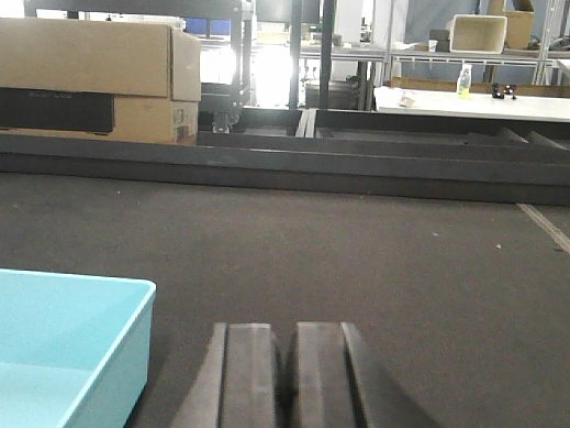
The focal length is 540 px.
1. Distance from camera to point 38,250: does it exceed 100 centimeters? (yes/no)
No
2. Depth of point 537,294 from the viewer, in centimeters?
69.9 centimeters
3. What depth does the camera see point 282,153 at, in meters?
1.008 meters
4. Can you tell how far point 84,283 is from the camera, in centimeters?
49.7 centimeters
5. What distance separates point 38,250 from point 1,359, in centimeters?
26.2 centimeters
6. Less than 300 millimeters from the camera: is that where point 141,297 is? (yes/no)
No
